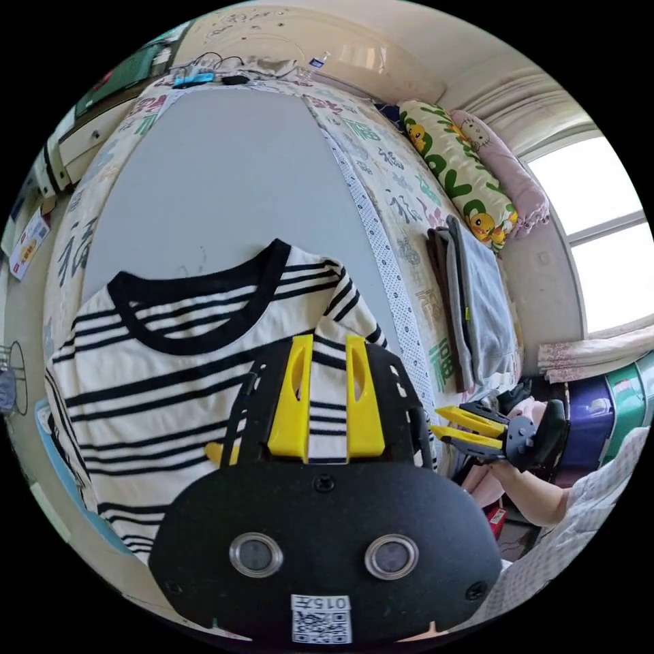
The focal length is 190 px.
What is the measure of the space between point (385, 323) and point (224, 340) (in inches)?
9.04

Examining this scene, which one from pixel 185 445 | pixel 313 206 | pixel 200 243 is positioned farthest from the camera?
pixel 313 206

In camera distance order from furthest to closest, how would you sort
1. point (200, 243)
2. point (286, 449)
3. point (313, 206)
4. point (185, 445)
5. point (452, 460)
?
1. point (452, 460)
2. point (313, 206)
3. point (200, 243)
4. point (185, 445)
5. point (286, 449)

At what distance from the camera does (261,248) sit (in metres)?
0.22

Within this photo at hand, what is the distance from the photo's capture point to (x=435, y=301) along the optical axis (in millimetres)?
386

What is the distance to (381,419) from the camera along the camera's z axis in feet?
0.23

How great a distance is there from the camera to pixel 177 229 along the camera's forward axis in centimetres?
17.4

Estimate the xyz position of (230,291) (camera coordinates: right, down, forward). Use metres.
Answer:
(-0.112, -0.047, 0.193)

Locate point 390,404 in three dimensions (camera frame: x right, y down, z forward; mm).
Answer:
(25, 30, 76)

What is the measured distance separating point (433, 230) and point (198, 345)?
0.51 meters

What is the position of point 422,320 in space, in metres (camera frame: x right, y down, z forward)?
(0.178, -0.026, 0.350)

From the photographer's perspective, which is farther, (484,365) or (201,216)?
(484,365)

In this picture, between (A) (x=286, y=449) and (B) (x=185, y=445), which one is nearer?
(A) (x=286, y=449)

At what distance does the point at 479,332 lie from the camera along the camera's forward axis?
363 millimetres

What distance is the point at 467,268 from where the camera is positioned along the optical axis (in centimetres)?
35.4

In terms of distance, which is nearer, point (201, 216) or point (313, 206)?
point (201, 216)

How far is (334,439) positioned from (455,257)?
434 mm

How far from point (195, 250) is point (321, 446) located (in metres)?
0.28

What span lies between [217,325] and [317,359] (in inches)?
4.58

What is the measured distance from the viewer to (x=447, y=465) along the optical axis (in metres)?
0.34

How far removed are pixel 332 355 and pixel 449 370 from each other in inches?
12.27

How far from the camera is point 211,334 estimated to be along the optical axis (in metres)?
0.17

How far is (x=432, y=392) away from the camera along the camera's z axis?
0.34 metres
